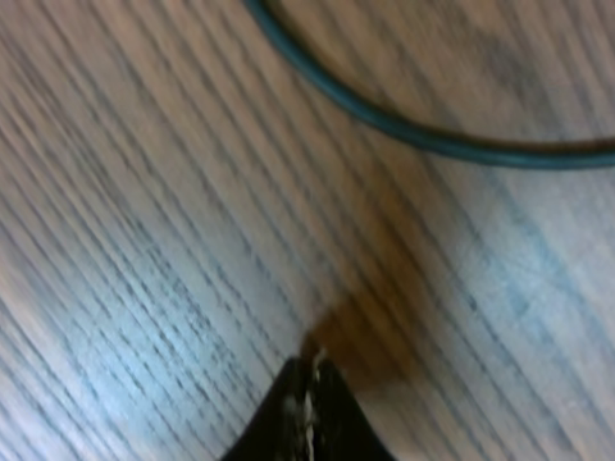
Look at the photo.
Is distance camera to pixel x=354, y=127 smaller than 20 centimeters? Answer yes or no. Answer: Yes.
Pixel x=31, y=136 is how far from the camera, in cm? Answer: Roughly 9.3 centimeters.
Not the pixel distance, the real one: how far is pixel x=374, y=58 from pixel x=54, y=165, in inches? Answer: Roughly 2.9 inches.
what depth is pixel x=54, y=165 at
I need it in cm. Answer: Roughly 9.4 centimeters.
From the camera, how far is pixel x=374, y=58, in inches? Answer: Roughly 3.2 inches.
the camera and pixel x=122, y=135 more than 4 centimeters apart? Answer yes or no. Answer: Yes.
